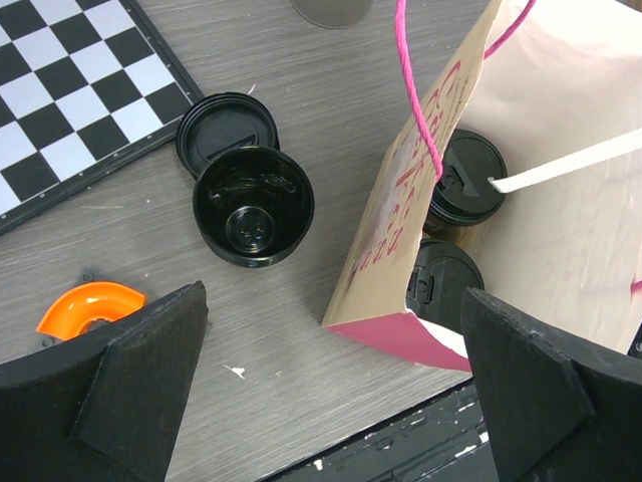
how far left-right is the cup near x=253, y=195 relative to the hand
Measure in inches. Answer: Left 3.0in
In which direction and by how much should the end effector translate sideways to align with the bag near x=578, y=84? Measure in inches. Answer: Right 6.6in
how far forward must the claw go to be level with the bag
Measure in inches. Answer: 7.7in
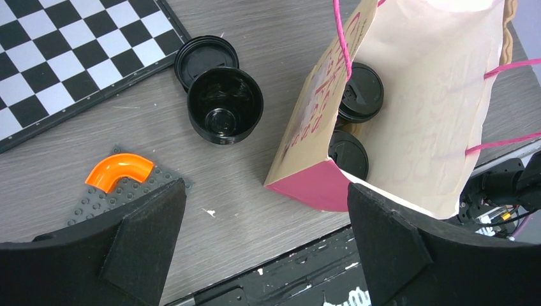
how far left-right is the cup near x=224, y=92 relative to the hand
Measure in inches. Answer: Left 2.4in
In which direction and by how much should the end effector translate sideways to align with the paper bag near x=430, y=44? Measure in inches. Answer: Right 7.5in
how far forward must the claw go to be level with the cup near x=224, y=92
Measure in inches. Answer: 8.9in
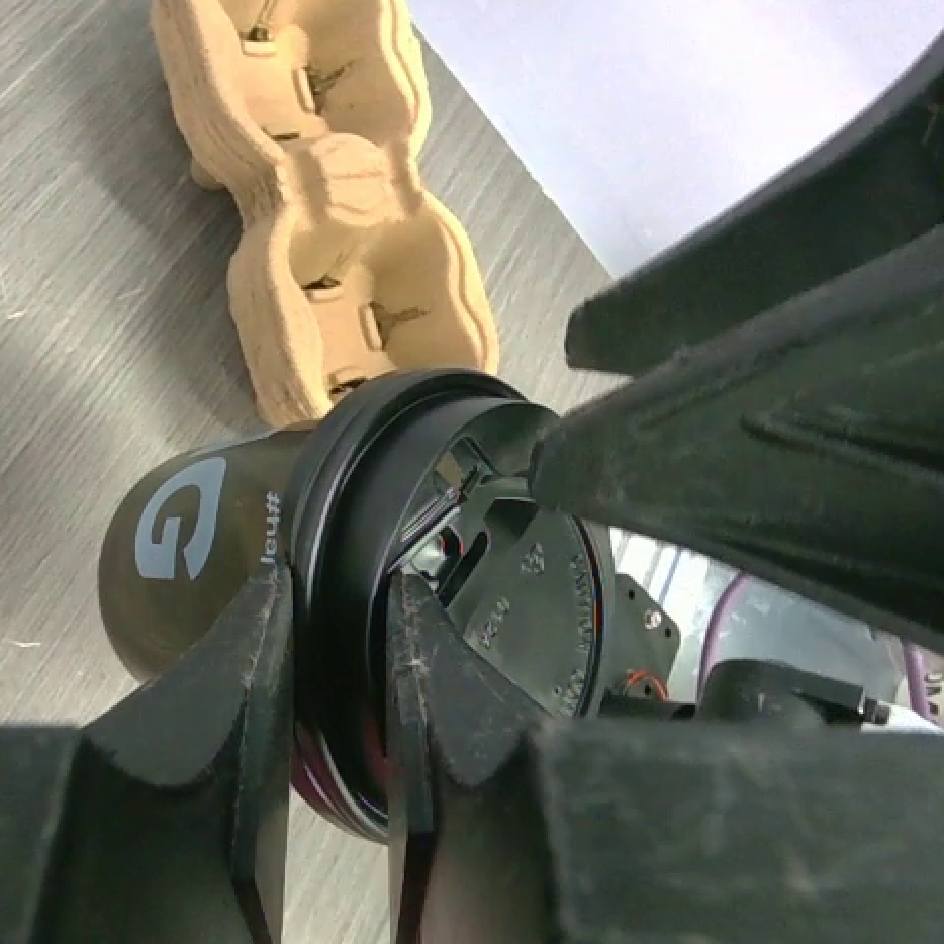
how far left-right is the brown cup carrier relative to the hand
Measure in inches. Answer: Left 0.9in
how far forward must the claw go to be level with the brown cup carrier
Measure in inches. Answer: 12.1in
